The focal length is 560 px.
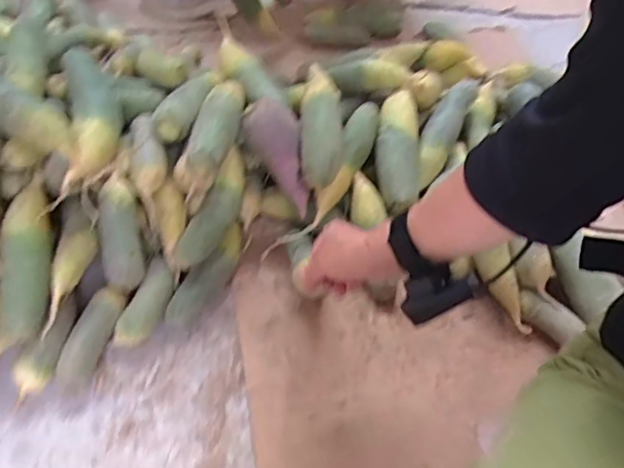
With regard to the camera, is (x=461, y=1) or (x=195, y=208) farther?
(x=461, y=1)

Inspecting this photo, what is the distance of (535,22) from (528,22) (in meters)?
0.02

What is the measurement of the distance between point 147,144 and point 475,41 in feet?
2.95

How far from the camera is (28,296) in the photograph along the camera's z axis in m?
0.73

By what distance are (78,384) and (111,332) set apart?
0.09 m

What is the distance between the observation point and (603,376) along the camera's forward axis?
35.5 centimetres

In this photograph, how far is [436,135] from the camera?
2.844 feet

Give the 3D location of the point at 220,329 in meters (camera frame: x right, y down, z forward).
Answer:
(-0.126, 0.130, 0.761)

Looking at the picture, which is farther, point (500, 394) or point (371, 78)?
point (371, 78)

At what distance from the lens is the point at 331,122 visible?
81.1 centimetres

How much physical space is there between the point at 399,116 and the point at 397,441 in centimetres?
47.6

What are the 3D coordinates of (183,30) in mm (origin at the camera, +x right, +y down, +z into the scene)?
(-300, -476, 1299)

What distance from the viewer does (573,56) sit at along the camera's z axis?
1.041ft

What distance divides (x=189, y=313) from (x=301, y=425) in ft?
0.70

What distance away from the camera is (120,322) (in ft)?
2.42

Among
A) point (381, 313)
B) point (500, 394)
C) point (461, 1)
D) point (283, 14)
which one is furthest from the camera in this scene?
point (461, 1)

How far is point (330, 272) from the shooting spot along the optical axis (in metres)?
0.60

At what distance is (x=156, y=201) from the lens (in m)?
0.78

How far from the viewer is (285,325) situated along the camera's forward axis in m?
0.77

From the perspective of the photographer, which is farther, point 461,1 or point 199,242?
point 461,1

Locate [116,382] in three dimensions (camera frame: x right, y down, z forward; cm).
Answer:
(-25.0, 19.0, 71.1)

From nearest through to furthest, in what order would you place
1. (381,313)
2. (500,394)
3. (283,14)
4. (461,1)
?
(500,394)
(381,313)
(283,14)
(461,1)

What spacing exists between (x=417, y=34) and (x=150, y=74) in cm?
66.4
